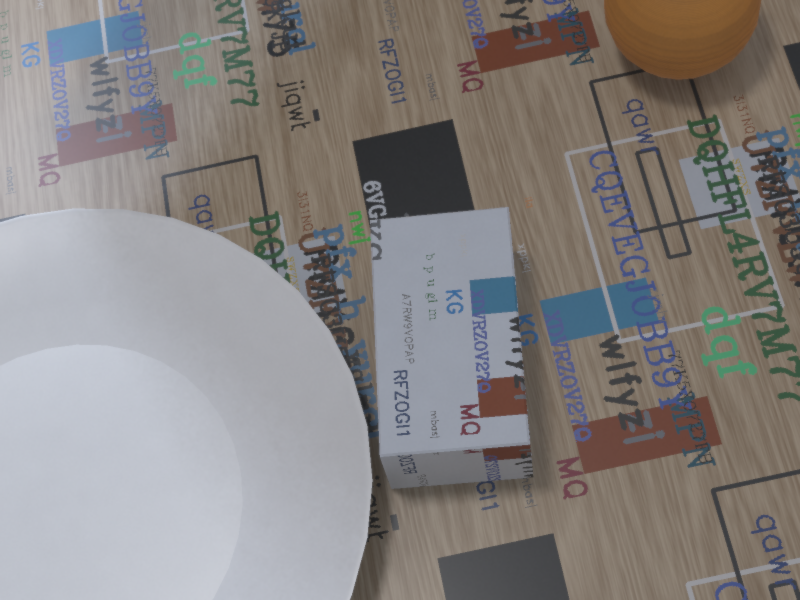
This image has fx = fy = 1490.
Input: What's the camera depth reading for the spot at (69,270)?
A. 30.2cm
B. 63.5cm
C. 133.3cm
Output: B. 63.5cm
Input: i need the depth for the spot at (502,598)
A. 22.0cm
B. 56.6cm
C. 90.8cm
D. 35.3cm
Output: B. 56.6cm
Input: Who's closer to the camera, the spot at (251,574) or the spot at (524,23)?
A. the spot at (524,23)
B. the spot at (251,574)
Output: B. the spot at (251,574)
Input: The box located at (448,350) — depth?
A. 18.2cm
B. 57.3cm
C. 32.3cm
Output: B. 57.3cm
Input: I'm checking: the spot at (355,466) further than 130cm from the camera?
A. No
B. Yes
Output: A. No
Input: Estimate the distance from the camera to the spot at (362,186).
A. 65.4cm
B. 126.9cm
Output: A. 65.4cm
